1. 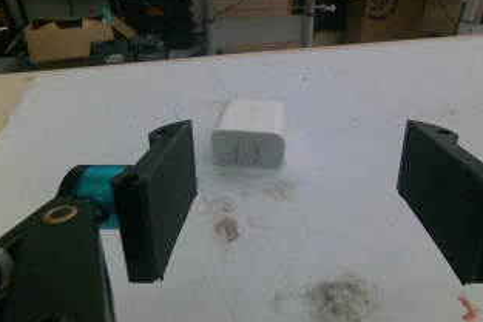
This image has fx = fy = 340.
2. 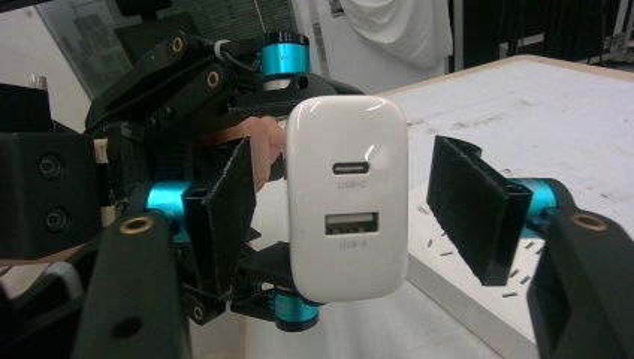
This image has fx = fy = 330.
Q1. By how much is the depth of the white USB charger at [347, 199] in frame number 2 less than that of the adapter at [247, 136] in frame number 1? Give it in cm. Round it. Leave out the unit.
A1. 13

